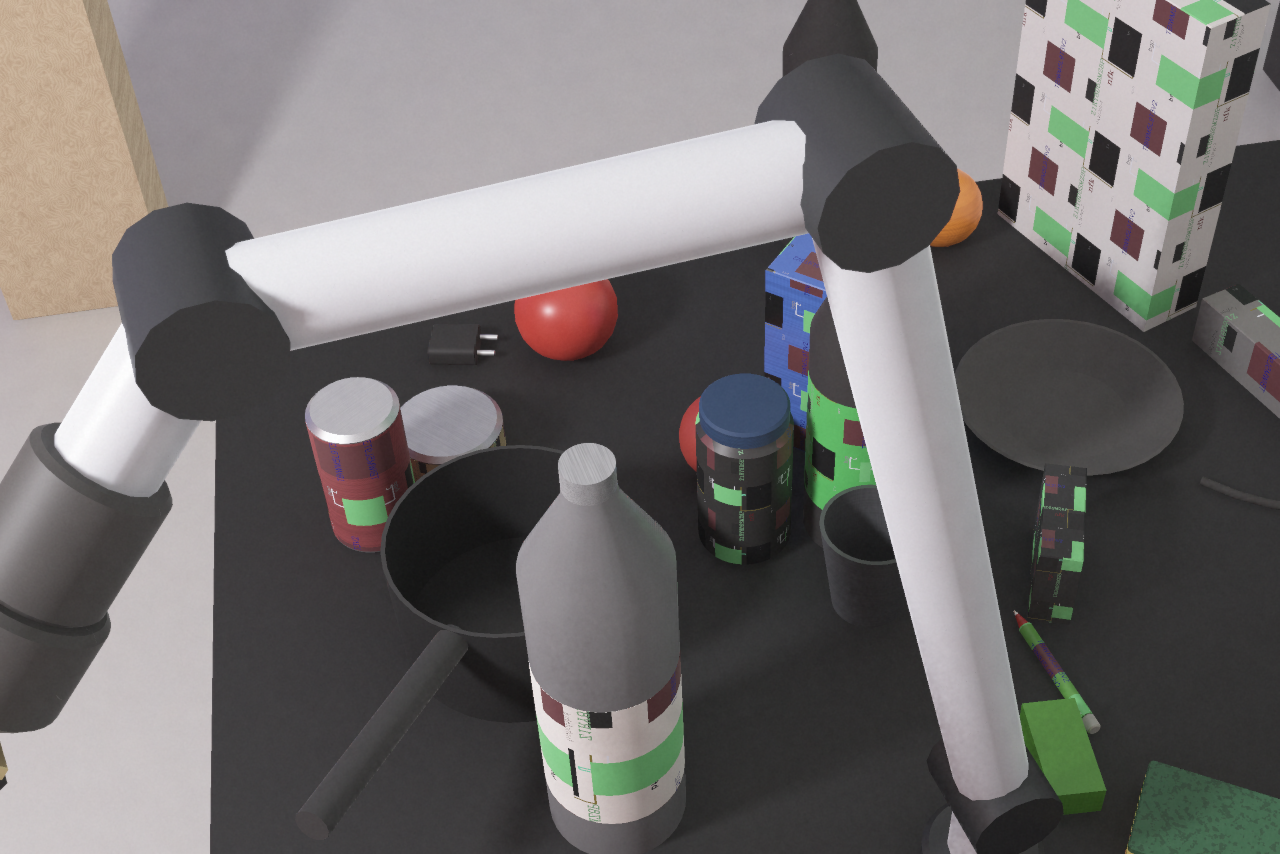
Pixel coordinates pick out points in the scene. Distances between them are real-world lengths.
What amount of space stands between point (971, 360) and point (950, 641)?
0.550 m

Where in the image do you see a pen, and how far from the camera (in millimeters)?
[1056, 672], 1146 millimeters

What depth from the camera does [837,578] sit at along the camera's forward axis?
3.812ft

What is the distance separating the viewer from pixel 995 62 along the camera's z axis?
9.359 ft

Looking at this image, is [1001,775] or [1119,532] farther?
[1119,532]

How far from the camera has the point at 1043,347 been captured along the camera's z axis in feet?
4.483

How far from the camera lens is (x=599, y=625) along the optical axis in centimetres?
90.7

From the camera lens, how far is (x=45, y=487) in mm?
621

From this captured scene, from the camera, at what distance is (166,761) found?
6.345 ft

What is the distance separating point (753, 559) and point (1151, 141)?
1.444 ft

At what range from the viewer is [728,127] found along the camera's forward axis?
2.754 m

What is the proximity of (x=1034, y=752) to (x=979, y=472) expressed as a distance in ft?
0.862

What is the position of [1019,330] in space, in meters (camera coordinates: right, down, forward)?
(0.303, -0.077, 1.368)

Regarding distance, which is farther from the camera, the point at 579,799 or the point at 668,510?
the point at 668,510

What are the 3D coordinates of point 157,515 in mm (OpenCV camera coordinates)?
(-181, 33, 641)

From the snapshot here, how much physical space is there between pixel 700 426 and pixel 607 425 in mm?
185

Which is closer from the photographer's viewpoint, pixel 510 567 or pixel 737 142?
pixel 737 142

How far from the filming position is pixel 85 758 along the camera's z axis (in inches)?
76.43

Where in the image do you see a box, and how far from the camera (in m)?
(1057, 544), 1.148 m
